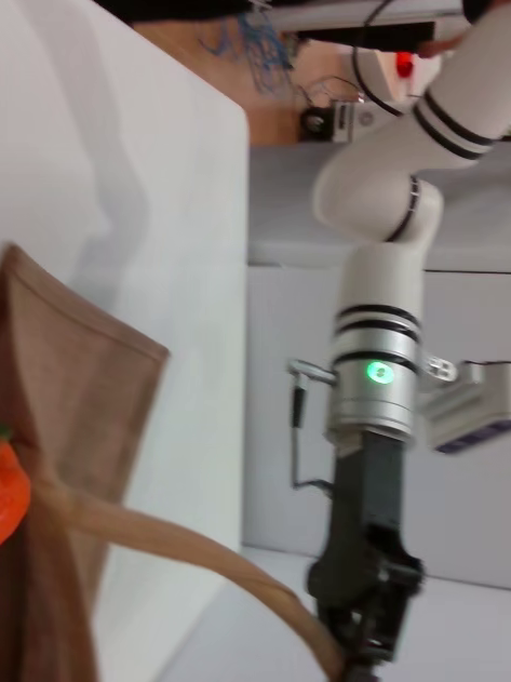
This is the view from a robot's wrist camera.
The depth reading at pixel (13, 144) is 0.420 metres.
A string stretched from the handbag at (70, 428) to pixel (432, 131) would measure 0.326 metres.
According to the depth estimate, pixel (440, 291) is 0.799 metres from the camera.
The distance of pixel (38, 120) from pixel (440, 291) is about 0.522 metres.
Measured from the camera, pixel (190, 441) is 0.711 metres away.
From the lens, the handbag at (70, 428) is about 0.480 metres away.
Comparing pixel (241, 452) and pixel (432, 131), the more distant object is pixel (241, 452).
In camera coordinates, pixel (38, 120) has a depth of 0.440 metres.
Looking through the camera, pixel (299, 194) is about 1.016 metres away.
